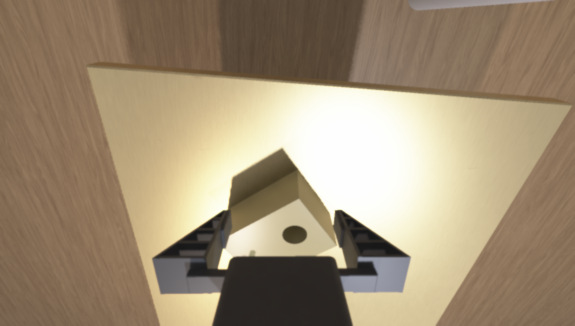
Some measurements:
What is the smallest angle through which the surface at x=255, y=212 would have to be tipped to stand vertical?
0°

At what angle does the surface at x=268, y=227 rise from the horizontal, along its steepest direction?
0°

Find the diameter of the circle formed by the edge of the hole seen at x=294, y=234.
0.031 meters

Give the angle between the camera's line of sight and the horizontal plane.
61°

